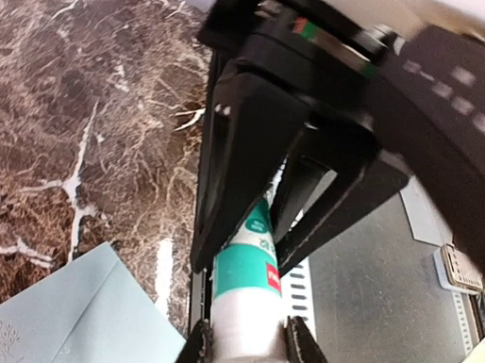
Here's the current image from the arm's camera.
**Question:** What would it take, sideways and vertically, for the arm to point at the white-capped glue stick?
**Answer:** Left by 1 millimeter; up by 12 millimeters

